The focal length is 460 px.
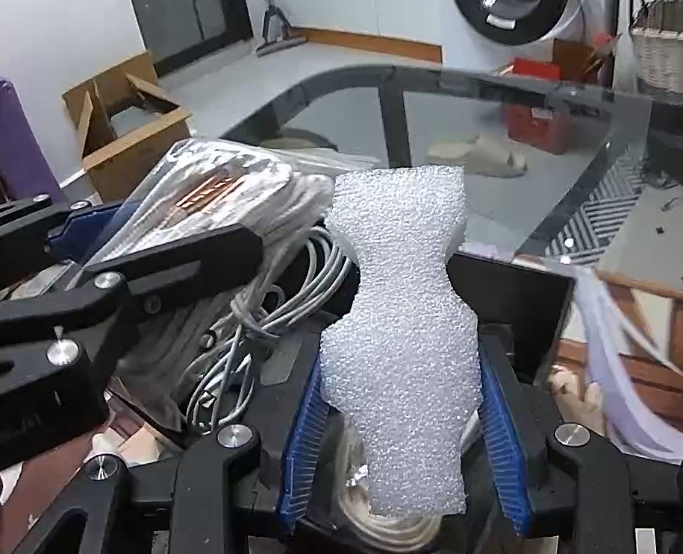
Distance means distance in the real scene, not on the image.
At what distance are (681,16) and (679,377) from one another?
118.4cm

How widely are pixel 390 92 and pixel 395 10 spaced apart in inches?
54.45

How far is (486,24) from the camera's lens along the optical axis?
1198 mm

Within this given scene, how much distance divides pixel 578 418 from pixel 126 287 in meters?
0.194

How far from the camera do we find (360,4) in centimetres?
174.8

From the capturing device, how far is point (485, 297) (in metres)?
0.185

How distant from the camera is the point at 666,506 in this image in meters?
0.059

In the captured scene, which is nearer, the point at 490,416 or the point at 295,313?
the point at 490,416

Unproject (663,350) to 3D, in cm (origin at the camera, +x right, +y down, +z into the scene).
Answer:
(16.9, 4.3, 19.8)

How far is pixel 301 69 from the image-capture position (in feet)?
6.155

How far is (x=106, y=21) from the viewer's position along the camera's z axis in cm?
118.4

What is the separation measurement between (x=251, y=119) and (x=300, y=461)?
484 mm

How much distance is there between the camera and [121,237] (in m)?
0.141

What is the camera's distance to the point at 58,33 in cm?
110.3

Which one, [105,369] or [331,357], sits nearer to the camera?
[105,369]

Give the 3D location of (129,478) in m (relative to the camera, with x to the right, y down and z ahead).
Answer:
(-0.041, 0.038, 0.074)

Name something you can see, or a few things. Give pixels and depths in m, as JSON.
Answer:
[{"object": "picture mat", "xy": [678, 356], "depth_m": 0.192}, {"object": "black tray", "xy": [537, 309], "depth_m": 0.172}]

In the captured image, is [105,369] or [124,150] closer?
[105,369]
